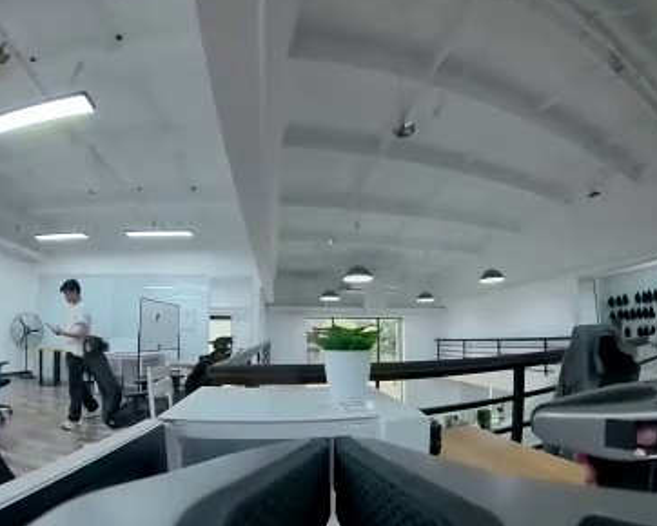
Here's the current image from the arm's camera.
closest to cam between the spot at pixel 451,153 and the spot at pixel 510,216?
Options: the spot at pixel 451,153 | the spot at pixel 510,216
the spot at pixel 451,153
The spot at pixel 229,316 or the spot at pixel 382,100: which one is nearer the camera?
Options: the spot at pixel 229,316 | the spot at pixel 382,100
the spot at pixel 382,100
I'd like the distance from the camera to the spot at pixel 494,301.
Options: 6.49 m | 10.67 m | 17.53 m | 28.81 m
6.49 m
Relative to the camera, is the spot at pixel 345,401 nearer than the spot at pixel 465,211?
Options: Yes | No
Yes
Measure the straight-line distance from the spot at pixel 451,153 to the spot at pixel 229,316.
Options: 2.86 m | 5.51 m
5.51 m
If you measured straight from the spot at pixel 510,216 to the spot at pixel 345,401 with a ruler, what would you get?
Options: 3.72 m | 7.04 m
7.04 m
